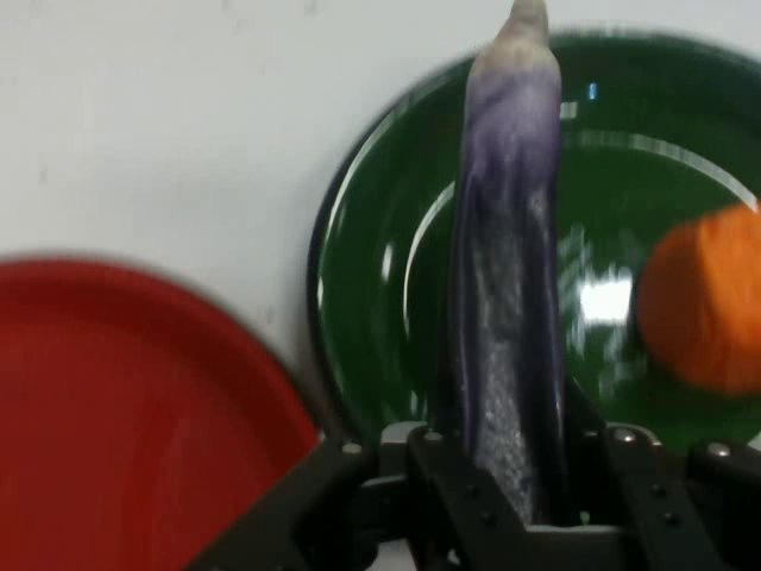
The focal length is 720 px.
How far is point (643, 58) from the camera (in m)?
0.297
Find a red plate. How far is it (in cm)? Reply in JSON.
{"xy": [118, 415], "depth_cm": 28.2}
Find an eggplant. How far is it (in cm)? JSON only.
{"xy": [510, 274], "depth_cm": 17.1}
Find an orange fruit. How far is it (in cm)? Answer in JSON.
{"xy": [702, 299], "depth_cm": 24.0}
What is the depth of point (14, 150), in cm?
33.5
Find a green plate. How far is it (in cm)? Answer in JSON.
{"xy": [381, 287], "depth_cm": 28.8}
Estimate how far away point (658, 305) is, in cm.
26.8
